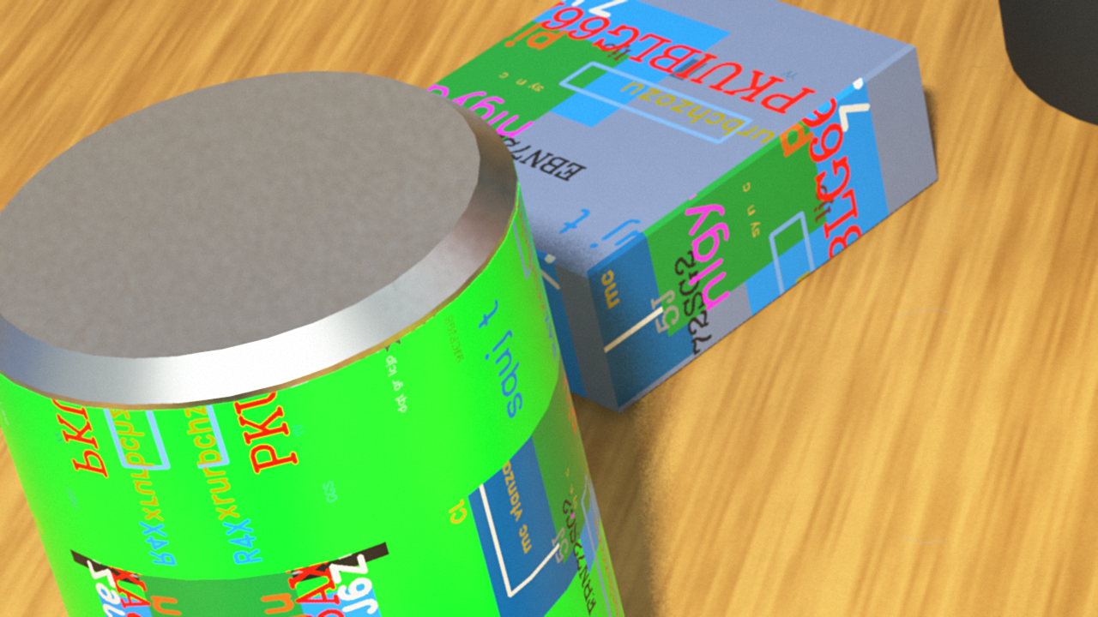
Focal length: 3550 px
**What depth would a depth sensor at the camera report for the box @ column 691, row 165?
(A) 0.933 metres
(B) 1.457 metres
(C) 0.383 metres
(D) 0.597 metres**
(D) 0.597 metres

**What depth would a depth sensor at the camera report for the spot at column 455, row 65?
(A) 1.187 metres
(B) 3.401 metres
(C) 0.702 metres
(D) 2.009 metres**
(C) 0.702 metres

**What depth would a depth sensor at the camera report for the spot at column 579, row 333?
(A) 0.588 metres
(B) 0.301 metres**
(A) 0.588 metres

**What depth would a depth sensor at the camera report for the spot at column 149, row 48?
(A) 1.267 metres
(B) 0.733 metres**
(B) 0.733 metres

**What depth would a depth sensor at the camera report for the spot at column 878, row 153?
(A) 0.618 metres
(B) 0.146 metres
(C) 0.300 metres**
(A) 0.618 metres

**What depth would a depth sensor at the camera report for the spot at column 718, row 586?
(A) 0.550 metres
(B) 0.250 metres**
(A) 0.550 metres

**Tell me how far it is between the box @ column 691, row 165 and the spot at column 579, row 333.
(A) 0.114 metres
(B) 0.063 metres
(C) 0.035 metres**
(C) 0.035 metres

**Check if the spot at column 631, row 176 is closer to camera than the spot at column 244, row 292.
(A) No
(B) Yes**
(A) No

